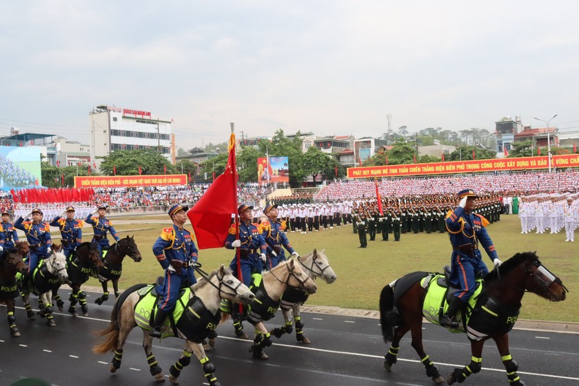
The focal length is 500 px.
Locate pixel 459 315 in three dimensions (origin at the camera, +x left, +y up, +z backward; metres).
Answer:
(-2.36, -1.70, -6.88)

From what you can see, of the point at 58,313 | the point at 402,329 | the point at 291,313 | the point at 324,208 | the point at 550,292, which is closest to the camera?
the point at 550,292

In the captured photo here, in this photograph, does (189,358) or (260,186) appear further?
(260,186)

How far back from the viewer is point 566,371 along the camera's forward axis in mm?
7148

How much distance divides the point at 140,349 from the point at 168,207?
49.7 m

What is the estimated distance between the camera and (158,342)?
970 cm

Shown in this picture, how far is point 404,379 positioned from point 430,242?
52.2 ft

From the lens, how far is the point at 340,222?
35.1m

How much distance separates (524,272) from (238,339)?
5553mm

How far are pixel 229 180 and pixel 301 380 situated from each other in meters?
3.61

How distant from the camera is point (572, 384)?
6.65 meters

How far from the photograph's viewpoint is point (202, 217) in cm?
873

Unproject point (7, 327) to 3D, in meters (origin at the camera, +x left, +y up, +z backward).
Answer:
(6.33, -3.01, -11.11)

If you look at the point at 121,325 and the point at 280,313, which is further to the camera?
the point at 280,313

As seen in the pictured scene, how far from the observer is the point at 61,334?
33.9 ft

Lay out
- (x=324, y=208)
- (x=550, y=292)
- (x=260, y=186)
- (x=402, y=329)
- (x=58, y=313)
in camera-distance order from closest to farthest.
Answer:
1. (x=550, y=292)
2. (x=402, y=329)
3. (x=58, y=313)
4. (x=324, y=208)
5. (x=260, y=186)

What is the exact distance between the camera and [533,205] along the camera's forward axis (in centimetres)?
2494

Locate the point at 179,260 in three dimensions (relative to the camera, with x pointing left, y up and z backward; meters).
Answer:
(1.73, -1.07, -7.82)

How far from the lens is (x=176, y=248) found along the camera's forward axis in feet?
26.5

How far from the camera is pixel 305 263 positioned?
9.12m

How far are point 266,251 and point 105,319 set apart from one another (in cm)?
430

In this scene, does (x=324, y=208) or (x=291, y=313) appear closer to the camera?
(x=291, y=313)

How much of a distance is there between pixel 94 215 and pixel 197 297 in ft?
28.6
